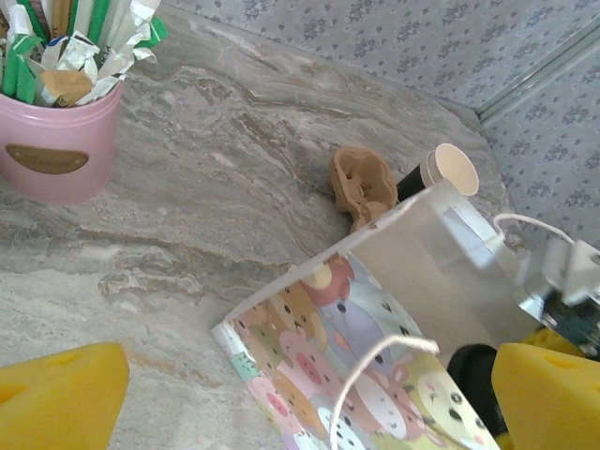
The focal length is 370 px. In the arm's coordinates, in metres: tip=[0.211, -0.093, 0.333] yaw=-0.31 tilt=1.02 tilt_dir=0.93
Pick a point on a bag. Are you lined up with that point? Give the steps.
Bag: pixel (429, 258)
Going straight down, the gripper lands at: (148, 403)
Error right in the image ≈ 0.177 m
Error up in the image ≈ 0.108 m
Image right, in the arm's axes = (cos(yaw), sin(yaw)) = (cos(-0.31), sin(-0.31)) = (0.952, -0.305)
Image up, in the arm's axes = (-sin(yaw), cos(yaw)) = (0.305, 0.952)
Move = error right * image right + error up * image up = 0.177 * (0.952, -0.305) + 0.108 * (0.305, 0.952) = (0.201, 0.049) m
Target = tip + move = (0.211, -0.093) + (0.201, 0.049) = (0.412, -0.044) m
Distance to move = sqrt(0.201^2 + 0.049^2) = 0.207 m
Lined up (within 0.02 m)? 0.207 >= 0.02, so no
